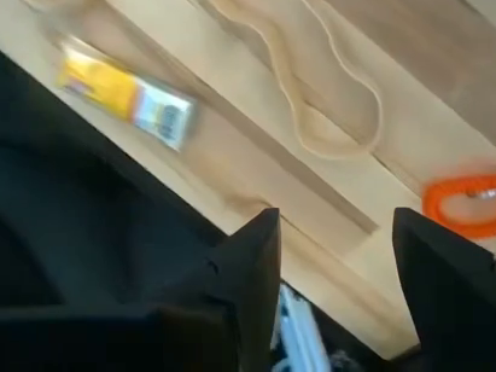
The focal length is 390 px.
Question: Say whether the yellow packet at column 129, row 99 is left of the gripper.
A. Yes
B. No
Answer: A. Yes

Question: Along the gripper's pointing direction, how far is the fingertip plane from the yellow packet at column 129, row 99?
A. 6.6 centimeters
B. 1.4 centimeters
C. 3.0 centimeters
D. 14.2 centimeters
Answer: D. 14.2 centimeters

